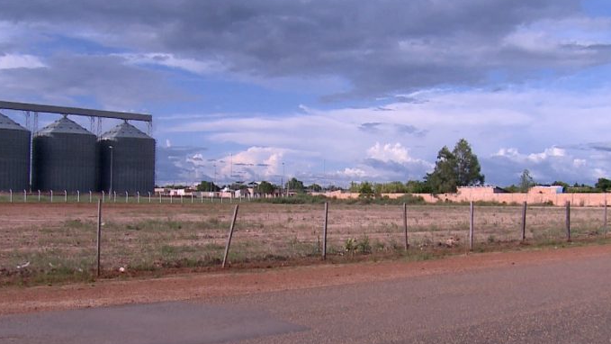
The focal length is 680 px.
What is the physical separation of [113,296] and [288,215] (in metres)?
37.5

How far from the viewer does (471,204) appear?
82.9ft

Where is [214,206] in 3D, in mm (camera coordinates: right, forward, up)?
(-9261, 69759, -3541)

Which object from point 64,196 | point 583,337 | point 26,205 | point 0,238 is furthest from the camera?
point 64,196

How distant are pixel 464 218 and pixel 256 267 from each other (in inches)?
1427

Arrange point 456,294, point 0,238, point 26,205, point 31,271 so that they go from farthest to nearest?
1. point 26,205
2. point 0,238
3. point 31,271
4. point 456,294

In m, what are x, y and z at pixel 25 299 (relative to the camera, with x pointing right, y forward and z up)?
(-5.06, 12.36, -2.30)

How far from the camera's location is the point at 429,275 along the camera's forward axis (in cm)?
1665

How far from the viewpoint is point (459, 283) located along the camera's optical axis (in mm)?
14756

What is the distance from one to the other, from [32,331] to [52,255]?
1083cm

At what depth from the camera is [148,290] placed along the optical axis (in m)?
13.7

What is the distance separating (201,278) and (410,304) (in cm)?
598

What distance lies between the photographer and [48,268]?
16.6m

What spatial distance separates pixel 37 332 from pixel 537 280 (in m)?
10.8

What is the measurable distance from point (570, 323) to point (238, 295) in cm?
590

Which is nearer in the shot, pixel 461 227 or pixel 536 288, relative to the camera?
pixel 536 288

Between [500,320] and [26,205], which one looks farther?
[26,205]

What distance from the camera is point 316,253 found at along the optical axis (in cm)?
2165

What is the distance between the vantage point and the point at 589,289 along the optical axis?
45.2 ft

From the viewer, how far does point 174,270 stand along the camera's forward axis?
56.4 ft

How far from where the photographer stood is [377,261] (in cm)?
2046

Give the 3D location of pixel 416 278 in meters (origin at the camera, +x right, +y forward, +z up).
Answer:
(2.57, 15.81, -2.47)

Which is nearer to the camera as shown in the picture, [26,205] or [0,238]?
[0,238]
